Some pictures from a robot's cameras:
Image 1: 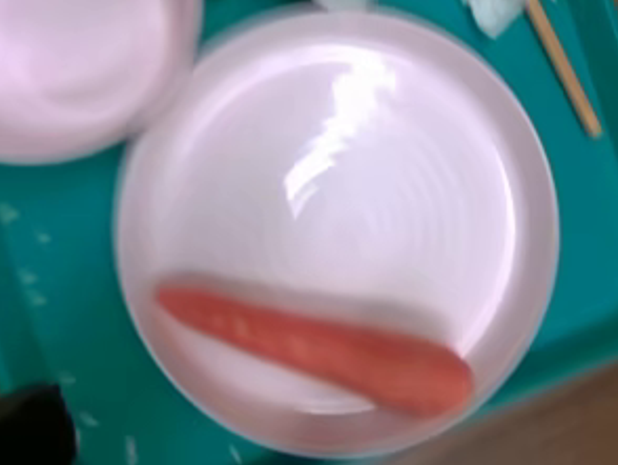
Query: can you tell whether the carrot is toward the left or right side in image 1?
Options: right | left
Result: right
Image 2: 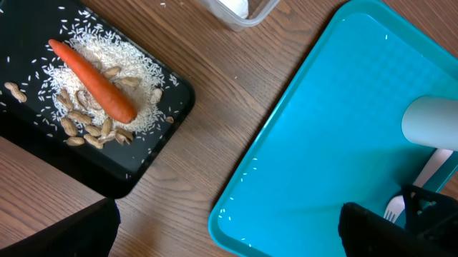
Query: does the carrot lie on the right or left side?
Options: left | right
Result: left
